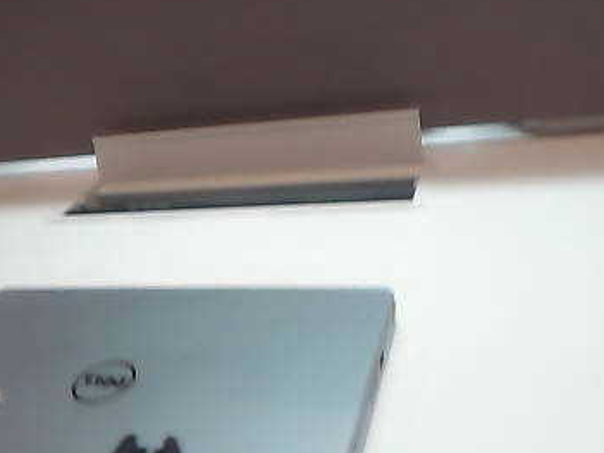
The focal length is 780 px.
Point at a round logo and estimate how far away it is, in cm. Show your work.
Position in the image: (104, 383)
Opposite edges: (71, 397), (134, 365)
Size in pixels = √((134 − 71)² + (397 − 365)²) = 71 px
Physical size ≈ 4.2 cm
Depth = focal length × physical size / size in pixels = 780 × 4.2 / 71 = 46.1 cm
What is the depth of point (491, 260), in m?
0.566
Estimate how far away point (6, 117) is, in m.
0.965
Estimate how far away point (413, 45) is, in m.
0.755
